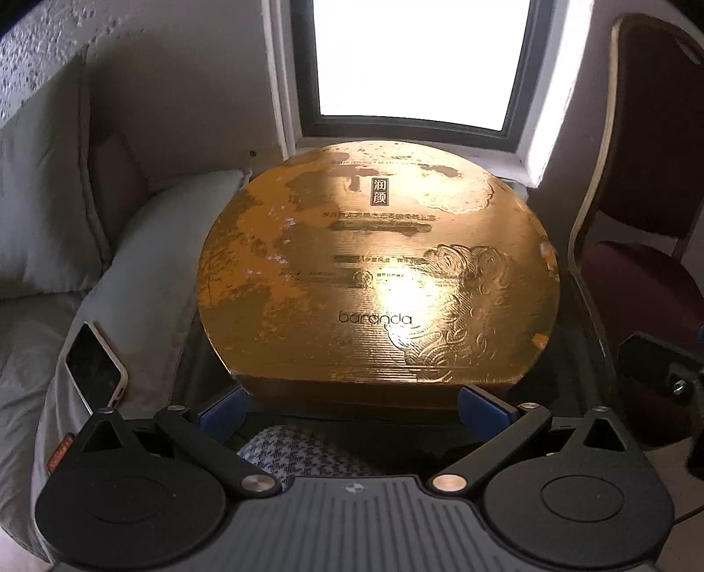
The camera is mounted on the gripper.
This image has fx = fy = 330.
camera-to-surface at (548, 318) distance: 0.253 m
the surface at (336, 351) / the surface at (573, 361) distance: 0.331 m
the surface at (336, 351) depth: 0.255 m
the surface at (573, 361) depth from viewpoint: 0.373 m
